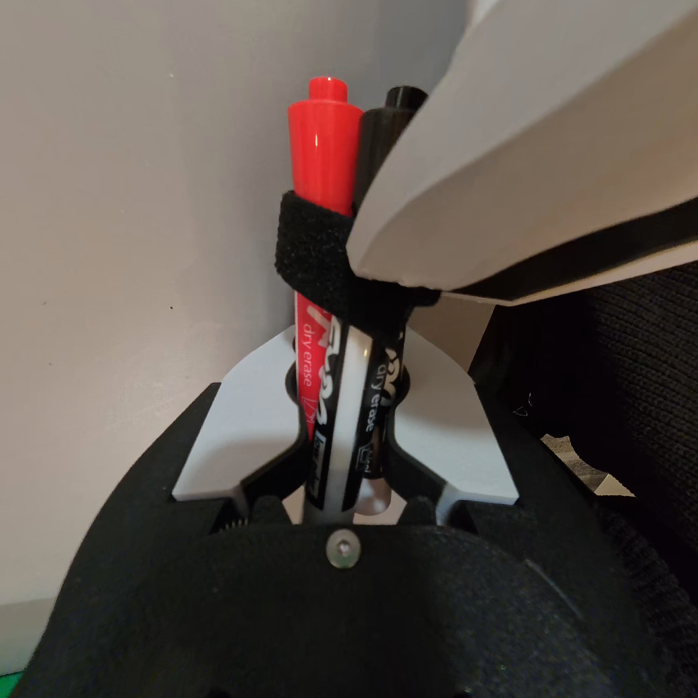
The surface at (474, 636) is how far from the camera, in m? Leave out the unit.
0.041
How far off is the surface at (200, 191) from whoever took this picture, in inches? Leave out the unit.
4.3
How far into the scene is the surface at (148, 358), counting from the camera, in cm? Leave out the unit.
13.2
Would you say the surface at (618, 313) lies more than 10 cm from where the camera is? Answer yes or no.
yes
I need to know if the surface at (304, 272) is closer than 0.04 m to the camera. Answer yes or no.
no
